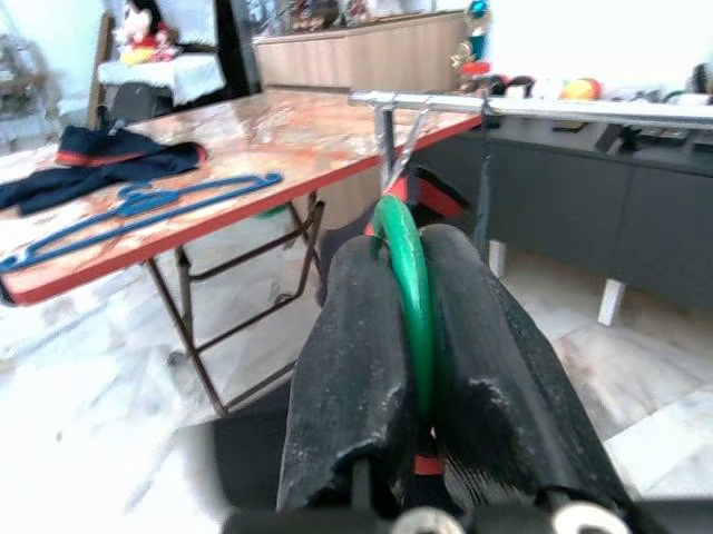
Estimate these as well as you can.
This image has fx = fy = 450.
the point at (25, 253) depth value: 23.4 inches.
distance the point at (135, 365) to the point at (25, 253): 36.5 inches.
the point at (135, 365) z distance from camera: 55.8 inches.
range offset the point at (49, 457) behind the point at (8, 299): 24.3 inches.
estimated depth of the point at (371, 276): 2.8 inches.
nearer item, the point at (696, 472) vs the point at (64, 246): The point at (64, 246).
